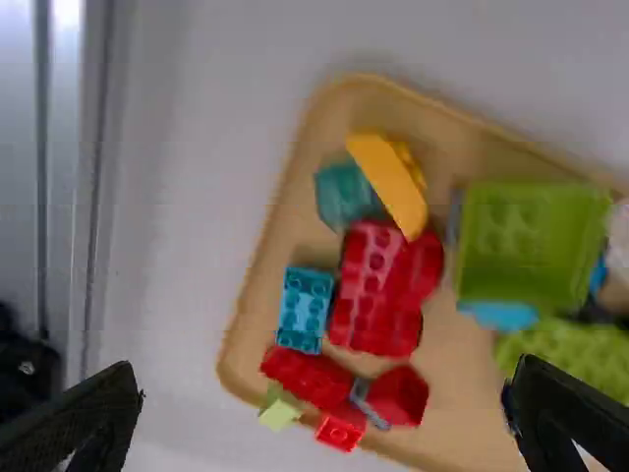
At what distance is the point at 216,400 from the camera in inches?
13.43

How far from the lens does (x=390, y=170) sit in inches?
7.94

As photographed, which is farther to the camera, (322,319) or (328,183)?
(322,319)

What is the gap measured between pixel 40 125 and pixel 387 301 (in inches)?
9.08

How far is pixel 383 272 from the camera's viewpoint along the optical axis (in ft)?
0.77

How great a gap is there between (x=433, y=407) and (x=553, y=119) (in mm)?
226

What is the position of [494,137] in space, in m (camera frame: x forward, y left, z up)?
(0.214, -0.097, 0.058)

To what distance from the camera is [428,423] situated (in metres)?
0.32

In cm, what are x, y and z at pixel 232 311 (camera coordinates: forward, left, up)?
(29.5, 7.0, -5.5)

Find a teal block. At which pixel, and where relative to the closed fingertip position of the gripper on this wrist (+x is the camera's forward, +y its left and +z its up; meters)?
(347, 195), offset (0.127, -0.014, 0.060)

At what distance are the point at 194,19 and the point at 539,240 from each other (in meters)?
0.23

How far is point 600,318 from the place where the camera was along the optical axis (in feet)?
0.75

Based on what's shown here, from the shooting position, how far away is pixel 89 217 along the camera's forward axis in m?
0.27

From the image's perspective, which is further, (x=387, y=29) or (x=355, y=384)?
(x=355, y=384)

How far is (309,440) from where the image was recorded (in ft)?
1.14

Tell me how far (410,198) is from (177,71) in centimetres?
15.6

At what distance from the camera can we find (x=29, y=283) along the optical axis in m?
0.28

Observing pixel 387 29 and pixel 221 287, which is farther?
pixel 221 287
